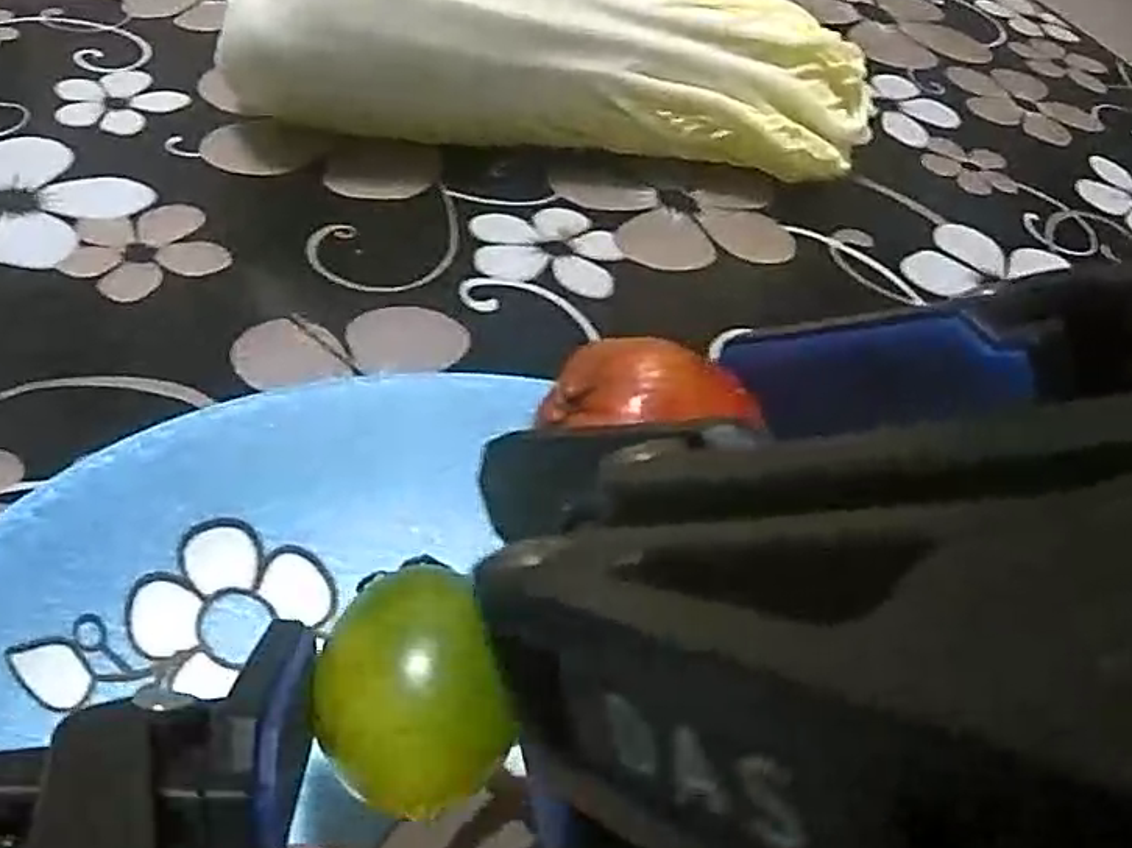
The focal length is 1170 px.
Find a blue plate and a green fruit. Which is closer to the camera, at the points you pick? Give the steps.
Blue plate: at (150, 565), depth ≈ 20.4 cm
Green fruit: at (409, 705), depth ≈ 14.0 cm
Compare the depths: 14.0 < 20.4
Closer to the camera: green fruit
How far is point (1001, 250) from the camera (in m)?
0.350
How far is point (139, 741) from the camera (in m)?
0.100
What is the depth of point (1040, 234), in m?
0.362
